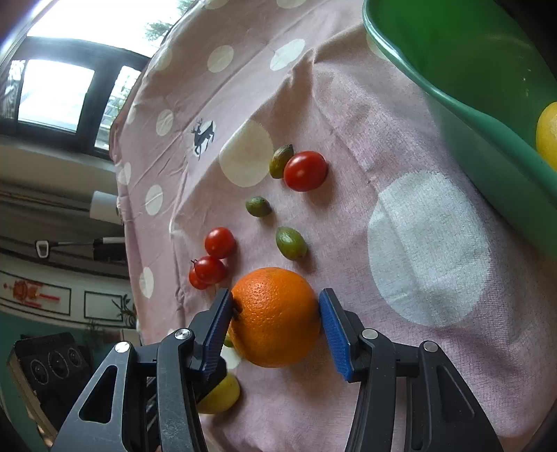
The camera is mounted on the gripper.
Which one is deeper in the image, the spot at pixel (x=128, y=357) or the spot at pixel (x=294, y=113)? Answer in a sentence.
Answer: Depth comparison of the spot at pixel (x=294, y=113) and the spot at pixel (x=128, y=357): the farther is the spot at pixel (x=294, y=113).
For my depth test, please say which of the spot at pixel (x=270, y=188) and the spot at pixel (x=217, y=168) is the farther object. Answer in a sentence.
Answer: Of the spot at pixel (x=270, y=188) and the spot at pixel (x=217, y=168), the one farther from the camera is the spot at pixel (x=217, y=168).
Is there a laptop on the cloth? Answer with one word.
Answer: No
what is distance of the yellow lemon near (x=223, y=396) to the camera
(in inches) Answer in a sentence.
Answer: The yellow lemon near (x=223, y=396) has a depth from the camera of 6 inches.
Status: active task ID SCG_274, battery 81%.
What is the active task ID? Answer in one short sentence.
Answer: The active task ID is SCG_274.
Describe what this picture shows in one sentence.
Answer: A black gripper is at an orange fruit on a pink cloth with pale dots, with small red and green fruits scattered nearby and part of a green container at the right.
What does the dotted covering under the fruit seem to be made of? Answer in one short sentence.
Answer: It seems to be made of fabric.
